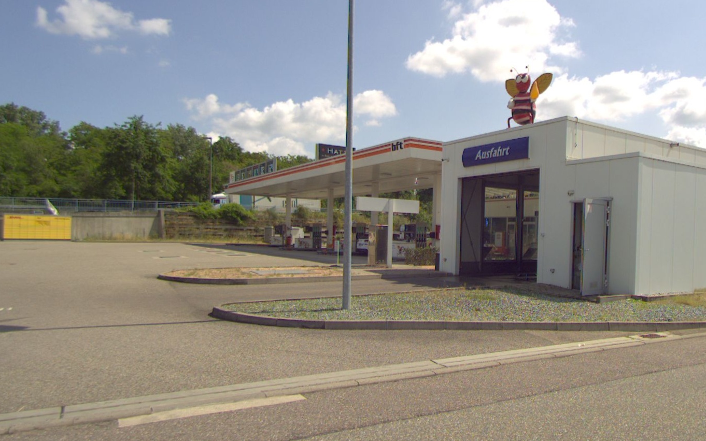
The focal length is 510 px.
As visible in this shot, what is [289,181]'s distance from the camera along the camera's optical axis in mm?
39578

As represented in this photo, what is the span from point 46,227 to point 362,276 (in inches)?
1540

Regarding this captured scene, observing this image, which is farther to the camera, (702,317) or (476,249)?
(476,249)

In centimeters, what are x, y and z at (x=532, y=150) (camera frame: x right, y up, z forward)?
(508, 191, 1410)

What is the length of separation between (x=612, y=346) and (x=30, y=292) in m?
11.1

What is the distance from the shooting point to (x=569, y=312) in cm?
910

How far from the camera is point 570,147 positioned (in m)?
13.4

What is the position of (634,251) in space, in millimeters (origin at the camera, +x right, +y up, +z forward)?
(6620, -680, 11384)

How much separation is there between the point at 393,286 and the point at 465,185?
7.16 metres

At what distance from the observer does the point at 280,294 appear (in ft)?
36.7

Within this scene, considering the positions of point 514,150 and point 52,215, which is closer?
point 514,150

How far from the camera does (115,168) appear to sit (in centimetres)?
5100

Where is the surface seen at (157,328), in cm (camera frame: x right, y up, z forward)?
(-282, -153, 772)

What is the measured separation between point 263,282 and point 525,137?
8235 mm

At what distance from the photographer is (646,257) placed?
1161 centimetres

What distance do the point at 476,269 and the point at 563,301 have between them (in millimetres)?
8452

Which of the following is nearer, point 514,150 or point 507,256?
point 514,150

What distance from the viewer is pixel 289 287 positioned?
40.9 ft

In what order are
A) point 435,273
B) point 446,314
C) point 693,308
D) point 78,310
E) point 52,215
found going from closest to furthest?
point 446,314 → point 78,310 → point 693,308 → point 435,273 → point 52,215

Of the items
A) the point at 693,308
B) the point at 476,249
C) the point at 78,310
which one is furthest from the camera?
the point at 476,249

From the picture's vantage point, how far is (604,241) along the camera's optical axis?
12.0 m

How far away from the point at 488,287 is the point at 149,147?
1820 inches

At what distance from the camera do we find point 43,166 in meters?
81.9
